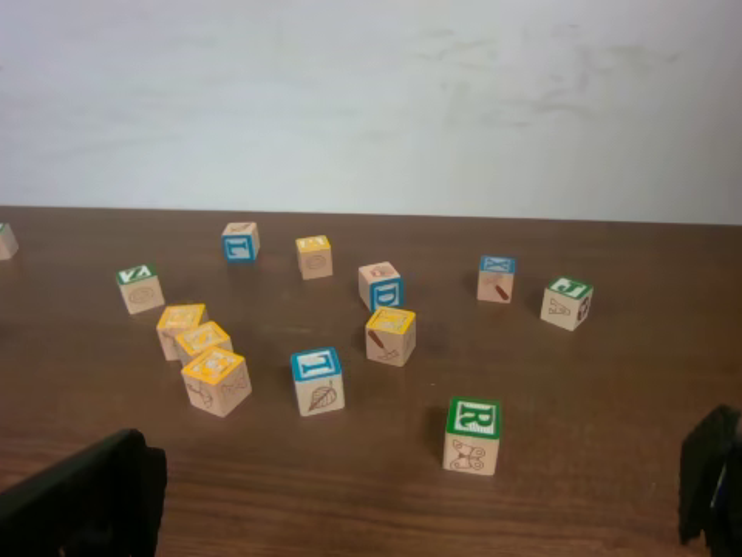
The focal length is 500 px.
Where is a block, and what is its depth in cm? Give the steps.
Location: (473, 424)
Opposite edges: (468, 473), (477, 399)
Apparent span = √((477 − 468)² + (473 − 399)²) = 75 px
Physical span ≈ 4.2 cm
Depth = focal length × physical span ÷ apparent span = 500 × 4.2 ÷ 75 = 28.0 cm
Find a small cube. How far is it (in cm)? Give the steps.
Location: (566, 302)
Opposite edges: (558, 325), (573, 281)
Apparent span = √((573 − 558)² + (325 − 281)²) = 46 px
Physical span ≈ 3.8 cm
Depth = focal length × physical span ÷ apparent span = 500 × 3.8 ÷ 46 = 41.3 cm
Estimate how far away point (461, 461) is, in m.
0.29
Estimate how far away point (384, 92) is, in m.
0.56
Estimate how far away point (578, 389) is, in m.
0.35
